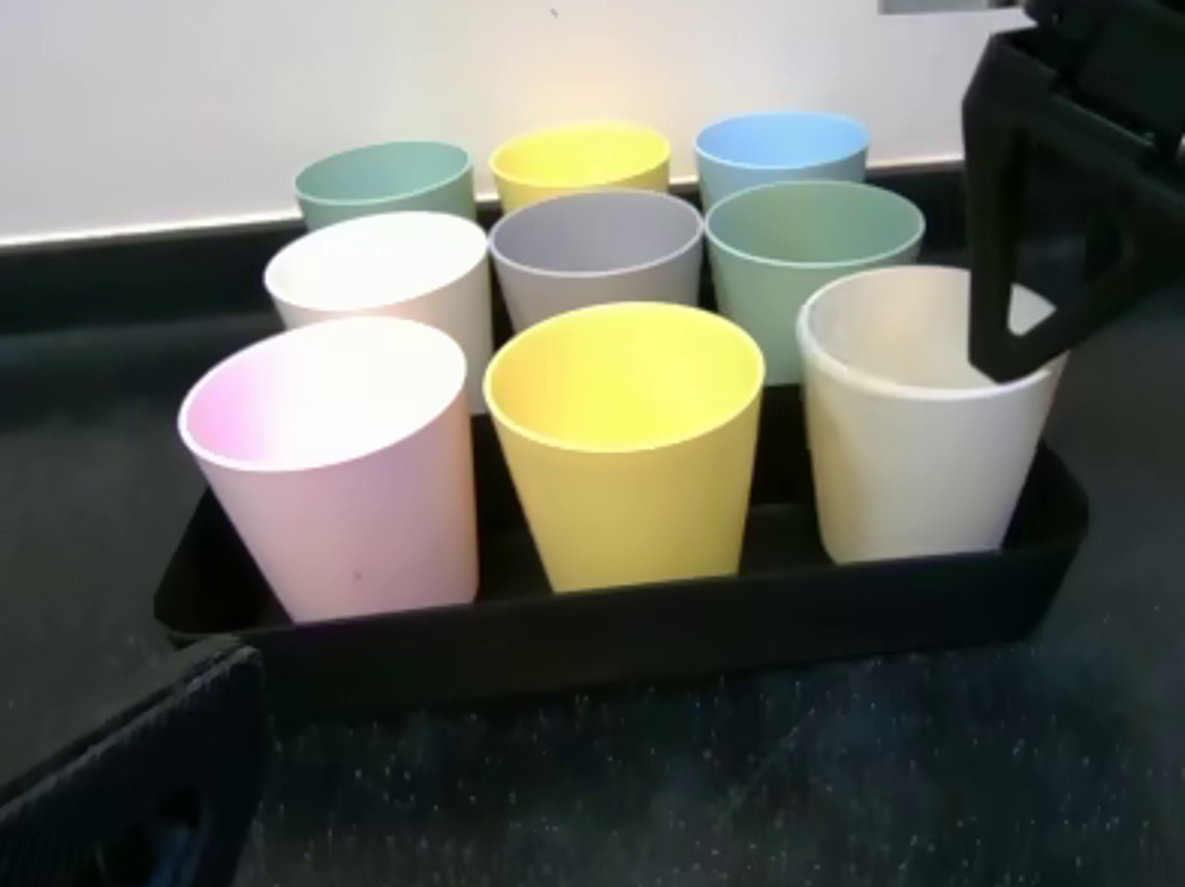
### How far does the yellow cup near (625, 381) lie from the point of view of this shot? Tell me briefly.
The depth of the yellow cup near (625, 381) is 11.6 inches.

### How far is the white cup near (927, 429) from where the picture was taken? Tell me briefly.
The white cup near (927, 429) sits 9.9 inches from the camera.

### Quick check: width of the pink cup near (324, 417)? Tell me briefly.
A gripper closing on the pink cup near (324, 417) needs an opening of about 2.5 inches.

